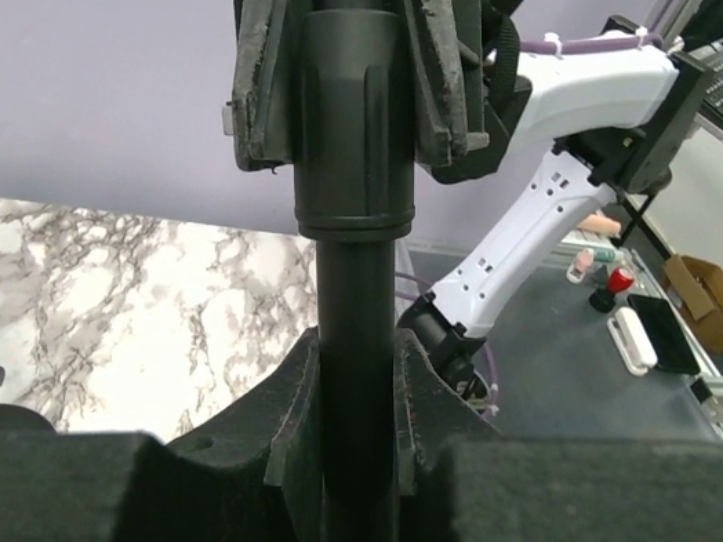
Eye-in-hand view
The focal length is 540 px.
which nearer the spot at (222,400) or the spot at (704,164): The spot at (222,400)
which nearer the spot at (567,155) or the spot at (182,279): The spot at (567,155)
which nearer the spot at (605,487) or the spot at (36,298): The spot at (605,487)
